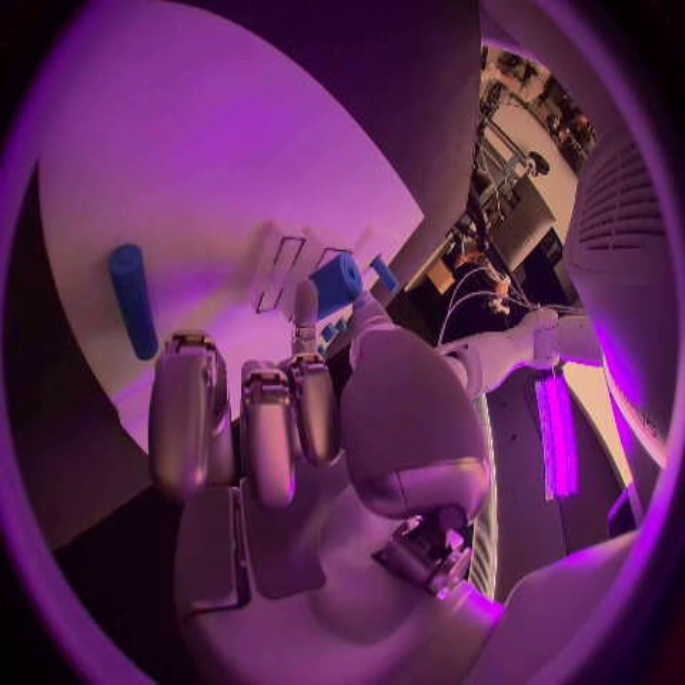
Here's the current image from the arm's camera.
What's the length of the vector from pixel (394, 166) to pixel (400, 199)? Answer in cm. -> Estimated: 5.0cm.
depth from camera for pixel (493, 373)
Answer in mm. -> I'd say 314mm.
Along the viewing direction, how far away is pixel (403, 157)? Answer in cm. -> Close to 13.3cm.
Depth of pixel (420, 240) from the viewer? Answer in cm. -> Depth: 37.4cm.
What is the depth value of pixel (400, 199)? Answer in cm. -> 18.1cm, roughly.
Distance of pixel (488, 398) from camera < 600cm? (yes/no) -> yes
